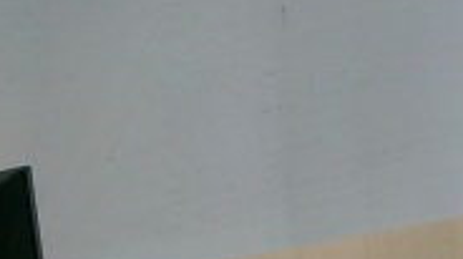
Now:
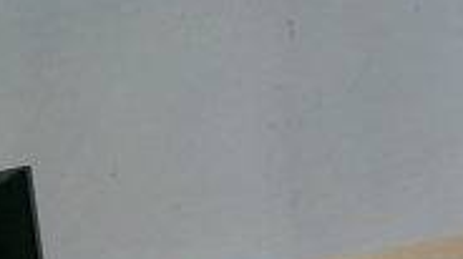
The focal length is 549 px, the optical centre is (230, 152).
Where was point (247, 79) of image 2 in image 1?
[241, 64]
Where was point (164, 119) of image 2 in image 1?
[160, 104]
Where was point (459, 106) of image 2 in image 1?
[446, 92]
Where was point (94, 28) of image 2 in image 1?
[91, 15]
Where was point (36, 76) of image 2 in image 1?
[34, 62]
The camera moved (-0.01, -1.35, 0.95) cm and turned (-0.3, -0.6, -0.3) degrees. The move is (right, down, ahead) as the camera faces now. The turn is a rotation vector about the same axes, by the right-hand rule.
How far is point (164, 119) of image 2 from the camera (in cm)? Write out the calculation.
Match in image 1: (160, 104)
Lens distortion: small
Without the rotation = (160, 104) rotated by (0.3, 0.6, 0.3) degrees = (166, 101)
Shift in y = 101 - 119 = -18 px
Pixels from centre = 101 - 152 = -51 px
Depth = (focal length * move down - pixels from centre * move ahead) / shift = (549 * (-1.35) - (-51) * 0.95) / (-18) = (-741.15 - (-48.45)) / (-18) = -692.7 / (-18) = 38.5 cm
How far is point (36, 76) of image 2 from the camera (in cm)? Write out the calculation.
Match in image 1: (34, 62)
Lens distortion: small
Without the rotation = (34, 62) rotated by (0.3, 0.6, 0.3) degrees = (41, 58)
Shift in y = 58 - 76 = -18 px
Pixels from centre = 58 - 152 = -94 px
Depth = (focal length * move down - pixels from centre * move ahead) / shift = (549 * (-1.35) - (-94) * 0.95) / (-18) = (-741.15 - (-89.3)) / (-18) = -651.85 / (-18) = 36.2 cm
